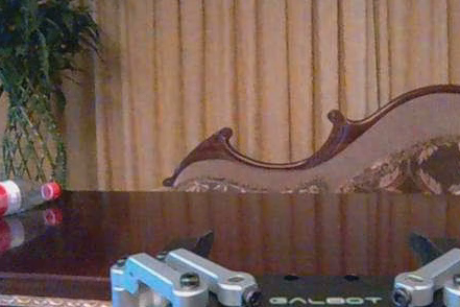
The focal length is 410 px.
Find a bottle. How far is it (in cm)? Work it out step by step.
Location: (2, 198)
Edge pixels: (10, 179), (15, 212)
Apparent span = √((15 - 10)² + (212 - 179)²) = 33 px
Real span ≈ 6.0 cm
Distance = focal length × real span / apparent span = 410 × 6.0 / 33 = 74.5 cm
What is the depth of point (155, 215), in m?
0.692
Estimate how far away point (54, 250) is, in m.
0.540
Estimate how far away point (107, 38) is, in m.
2.694
